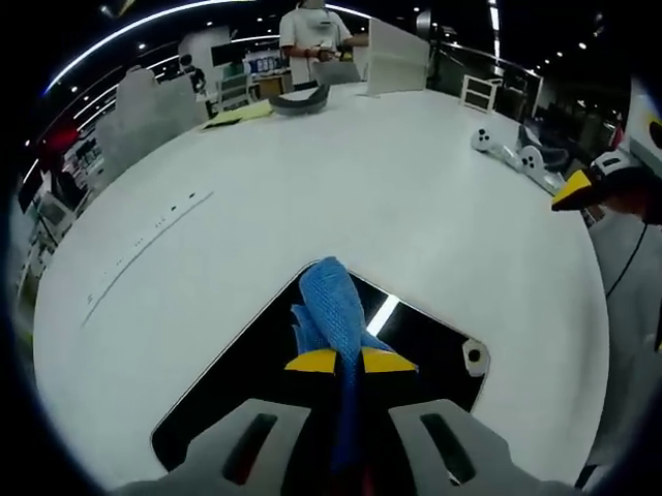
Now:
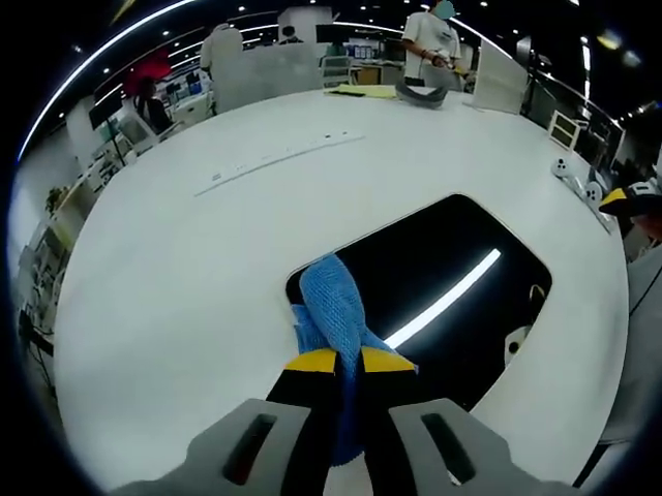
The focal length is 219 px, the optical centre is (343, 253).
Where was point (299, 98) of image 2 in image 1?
[175, 146]
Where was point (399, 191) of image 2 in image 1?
[233, 290]
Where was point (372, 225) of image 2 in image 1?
[201, 365]
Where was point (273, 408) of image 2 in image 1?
on the gripper
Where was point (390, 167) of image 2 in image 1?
[228, 244]
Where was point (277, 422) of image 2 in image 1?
on the gripper
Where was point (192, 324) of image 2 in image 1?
out of view
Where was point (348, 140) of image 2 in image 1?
[193, 206]
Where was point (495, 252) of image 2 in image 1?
hidden
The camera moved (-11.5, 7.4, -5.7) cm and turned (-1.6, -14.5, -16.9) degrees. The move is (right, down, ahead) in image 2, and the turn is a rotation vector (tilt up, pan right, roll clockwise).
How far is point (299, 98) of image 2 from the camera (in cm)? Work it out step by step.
Same point in image 1: (175, 146)
Lens distortion: too large to triangulate
Depth ≈ 60.7 cm
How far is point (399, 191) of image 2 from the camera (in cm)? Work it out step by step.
Same point in image 1: (233, 290)
Lens distortion: too large to triangulate
Depth ≈ 23.6 cm
